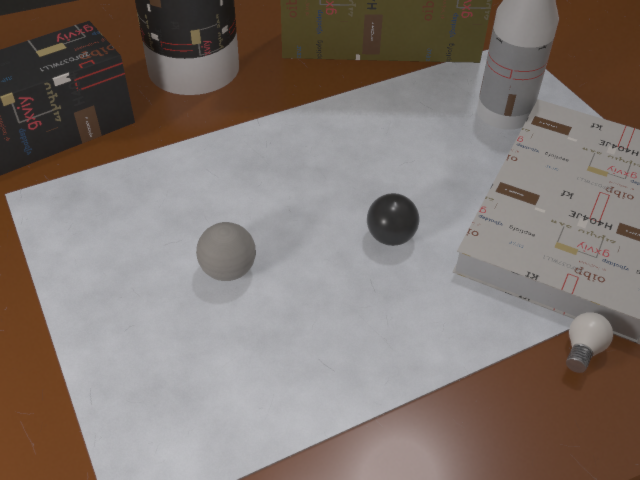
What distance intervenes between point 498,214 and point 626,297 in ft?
0.358

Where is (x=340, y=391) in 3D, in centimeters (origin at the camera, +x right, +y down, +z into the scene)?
(1.3, 9.9, 50.4)

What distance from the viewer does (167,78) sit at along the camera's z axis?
0.708 meters

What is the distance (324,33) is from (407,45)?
0.081 meters

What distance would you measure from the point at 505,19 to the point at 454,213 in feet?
0.531

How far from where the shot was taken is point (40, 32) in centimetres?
78.4

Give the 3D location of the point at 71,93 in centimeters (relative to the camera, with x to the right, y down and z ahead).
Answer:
(-20.4, -12.0, 63.0)

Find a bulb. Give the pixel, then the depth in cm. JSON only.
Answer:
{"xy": [587, 339], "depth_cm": 50.9}

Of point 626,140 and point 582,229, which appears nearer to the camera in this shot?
point 582,229

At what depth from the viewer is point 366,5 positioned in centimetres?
70.9

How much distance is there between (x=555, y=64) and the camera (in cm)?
75.8

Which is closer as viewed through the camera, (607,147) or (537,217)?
(537,217)

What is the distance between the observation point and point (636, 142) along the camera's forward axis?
25.15 inches

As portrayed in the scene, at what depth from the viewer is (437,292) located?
1.839ft

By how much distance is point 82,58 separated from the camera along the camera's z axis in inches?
24.84

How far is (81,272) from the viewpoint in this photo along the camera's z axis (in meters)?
0.569

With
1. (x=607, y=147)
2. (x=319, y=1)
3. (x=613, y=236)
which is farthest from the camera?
(x=319, y=1)

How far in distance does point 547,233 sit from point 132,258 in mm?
310
